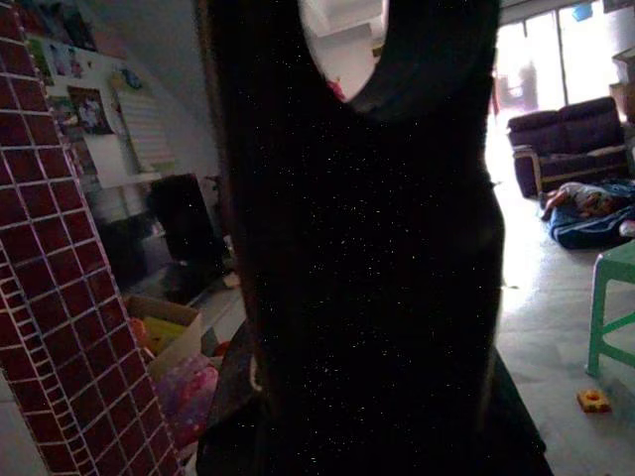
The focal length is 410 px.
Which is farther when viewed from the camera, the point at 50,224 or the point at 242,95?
the point at 50,224

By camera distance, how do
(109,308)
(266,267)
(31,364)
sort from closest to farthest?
(266,267) → (31,364) → (109,308)

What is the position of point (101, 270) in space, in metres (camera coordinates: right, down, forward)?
(-0.335, 0.052, 0.623)

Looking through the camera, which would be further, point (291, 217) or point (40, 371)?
point (40, 371)

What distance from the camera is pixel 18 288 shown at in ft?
1.631

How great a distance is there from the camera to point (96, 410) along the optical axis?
0.570m

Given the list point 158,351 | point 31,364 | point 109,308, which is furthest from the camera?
point 158,351

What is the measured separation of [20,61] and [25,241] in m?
0.254

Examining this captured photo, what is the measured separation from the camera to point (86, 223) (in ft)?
1.996

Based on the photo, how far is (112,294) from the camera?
0.634 metres

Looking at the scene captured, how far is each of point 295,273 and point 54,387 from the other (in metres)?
0.602

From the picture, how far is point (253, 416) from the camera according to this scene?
0.066 m

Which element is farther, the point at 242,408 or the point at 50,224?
the point at 50,224

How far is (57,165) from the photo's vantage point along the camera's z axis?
580 mm

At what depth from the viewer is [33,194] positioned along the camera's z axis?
1.762ft

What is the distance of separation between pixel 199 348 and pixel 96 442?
52.6 centimetres

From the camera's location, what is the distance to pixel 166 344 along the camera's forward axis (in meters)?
1.069

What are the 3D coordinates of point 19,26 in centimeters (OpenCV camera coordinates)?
(-41.9, -29.6, 56.8)

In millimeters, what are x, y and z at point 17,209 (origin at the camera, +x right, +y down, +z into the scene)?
(-383, -34, 513)

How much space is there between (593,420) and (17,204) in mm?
1423

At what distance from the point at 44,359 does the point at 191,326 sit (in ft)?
1.950

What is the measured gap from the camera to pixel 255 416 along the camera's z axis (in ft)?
0.217

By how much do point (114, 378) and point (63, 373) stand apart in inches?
3.61
